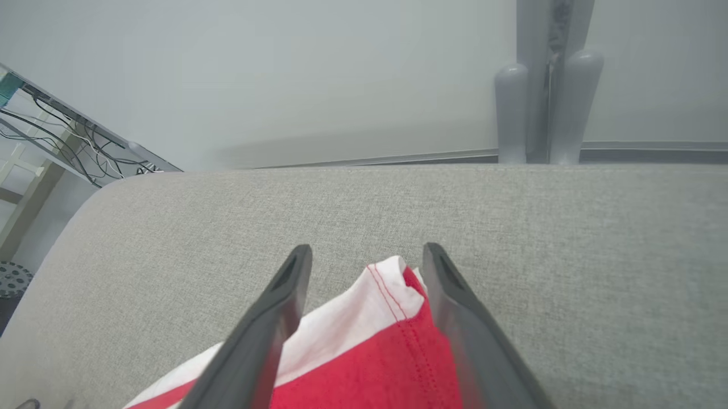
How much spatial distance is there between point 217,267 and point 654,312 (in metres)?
0.30

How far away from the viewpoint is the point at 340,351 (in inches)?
6.42

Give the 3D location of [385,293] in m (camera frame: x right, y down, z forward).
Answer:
(0.014, 0.053, 0.166)

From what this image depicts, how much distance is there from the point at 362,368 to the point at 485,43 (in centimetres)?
34.1

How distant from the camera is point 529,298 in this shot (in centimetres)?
15.3

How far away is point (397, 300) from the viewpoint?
0.16 meters

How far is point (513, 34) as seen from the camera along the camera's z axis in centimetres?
29.3

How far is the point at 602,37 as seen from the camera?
0.27 m

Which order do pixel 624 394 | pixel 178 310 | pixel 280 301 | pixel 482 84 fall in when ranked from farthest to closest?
pixel 482 84
pixel 178 310
pixel 624 394
pixel 280 301

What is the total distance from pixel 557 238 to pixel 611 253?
0.087 feet

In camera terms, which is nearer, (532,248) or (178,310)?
(532,248)

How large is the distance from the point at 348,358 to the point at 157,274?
9.17 inches

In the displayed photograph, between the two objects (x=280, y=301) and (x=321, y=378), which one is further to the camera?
(x=321, y=378)

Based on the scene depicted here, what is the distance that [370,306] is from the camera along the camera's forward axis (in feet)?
0.55

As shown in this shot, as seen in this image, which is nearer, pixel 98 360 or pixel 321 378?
pixel 321 378

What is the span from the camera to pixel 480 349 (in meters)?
0.07

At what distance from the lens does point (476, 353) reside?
0.07 meters

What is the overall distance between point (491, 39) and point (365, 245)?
0.27 meters

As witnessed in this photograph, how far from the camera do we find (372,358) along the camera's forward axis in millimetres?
157

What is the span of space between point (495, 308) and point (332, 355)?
9.7cm

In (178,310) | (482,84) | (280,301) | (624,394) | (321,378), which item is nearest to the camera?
(280,301)

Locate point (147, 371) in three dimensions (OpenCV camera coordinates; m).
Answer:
(-0.172, 0.134, 0.216)

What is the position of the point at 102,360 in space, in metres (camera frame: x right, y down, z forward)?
(-0.237, 0.142, 0.243)
